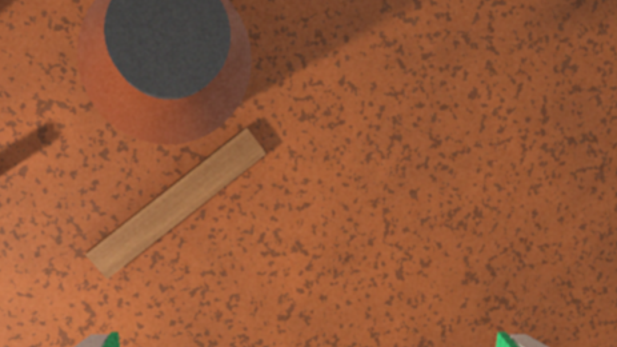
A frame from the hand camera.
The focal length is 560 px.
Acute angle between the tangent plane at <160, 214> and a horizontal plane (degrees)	0
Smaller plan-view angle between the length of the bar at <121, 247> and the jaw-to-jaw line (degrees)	37
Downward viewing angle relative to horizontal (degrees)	74
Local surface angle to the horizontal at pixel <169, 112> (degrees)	65
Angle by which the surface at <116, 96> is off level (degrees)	65
